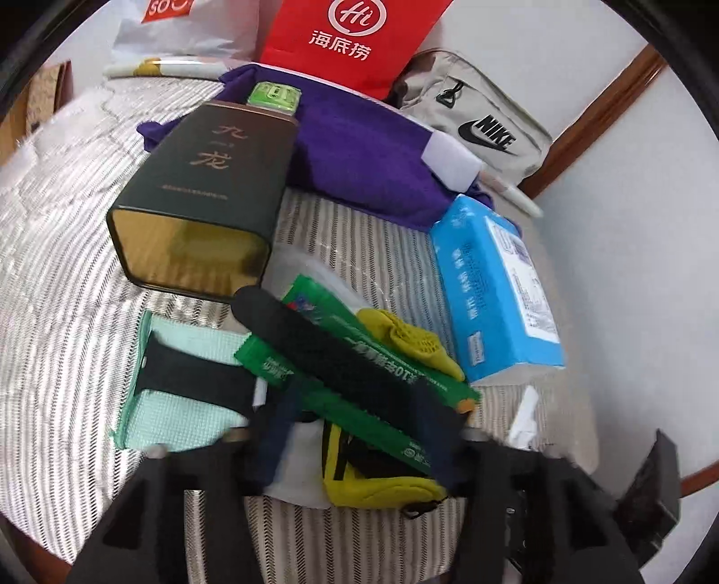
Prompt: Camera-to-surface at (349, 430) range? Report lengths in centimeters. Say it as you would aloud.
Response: twelve centimetres

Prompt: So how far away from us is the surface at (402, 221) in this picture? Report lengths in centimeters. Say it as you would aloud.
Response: twenty-five centimetres

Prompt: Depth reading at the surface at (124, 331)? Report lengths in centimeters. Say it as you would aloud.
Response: eleven centimetres

